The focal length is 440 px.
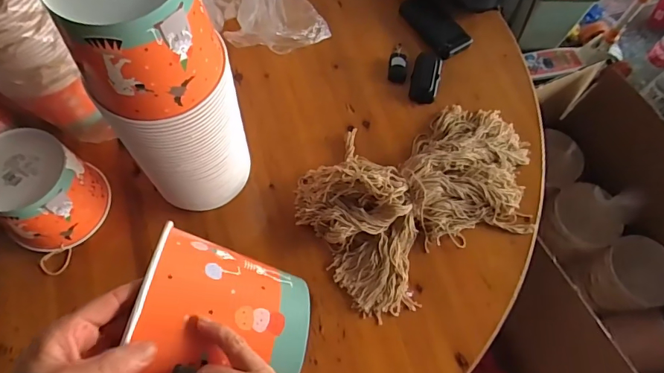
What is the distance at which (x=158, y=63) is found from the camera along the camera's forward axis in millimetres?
406

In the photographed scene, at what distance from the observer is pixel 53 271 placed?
0.671 metres

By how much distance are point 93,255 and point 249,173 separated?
0.285m

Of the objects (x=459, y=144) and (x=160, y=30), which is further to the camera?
(x=459, y=144)

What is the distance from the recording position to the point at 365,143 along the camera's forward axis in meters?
0.787

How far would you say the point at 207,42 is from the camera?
1.451 ft

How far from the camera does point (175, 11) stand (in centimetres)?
38.0

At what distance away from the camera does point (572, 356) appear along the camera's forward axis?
2.820ft

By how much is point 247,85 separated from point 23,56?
1.206ft

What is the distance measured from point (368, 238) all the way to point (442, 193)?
0.141 metres

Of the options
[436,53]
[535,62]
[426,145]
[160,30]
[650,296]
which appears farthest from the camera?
[535,62]

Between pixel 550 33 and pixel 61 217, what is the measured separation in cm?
174.5

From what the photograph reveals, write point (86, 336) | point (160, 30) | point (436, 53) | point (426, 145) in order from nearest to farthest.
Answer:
point (86, 336) → point (160, 30) → point (426, 145) → point (436, 53)

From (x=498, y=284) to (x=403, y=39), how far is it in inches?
19.46

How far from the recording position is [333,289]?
692 mm

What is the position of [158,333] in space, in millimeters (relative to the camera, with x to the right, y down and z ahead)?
(-122, 102, 303)

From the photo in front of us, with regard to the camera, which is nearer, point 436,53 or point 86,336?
point 86,336

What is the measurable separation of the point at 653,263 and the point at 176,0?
118.6 cm

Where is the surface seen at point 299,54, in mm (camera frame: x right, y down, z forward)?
(-64, -261, 855)

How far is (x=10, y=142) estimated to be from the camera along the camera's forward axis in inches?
23.57

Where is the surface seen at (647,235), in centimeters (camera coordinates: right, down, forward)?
(75.2, 11.6, 107.8)

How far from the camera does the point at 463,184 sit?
72.0 centimetres

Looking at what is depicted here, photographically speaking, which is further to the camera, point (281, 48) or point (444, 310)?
point (281, 48)
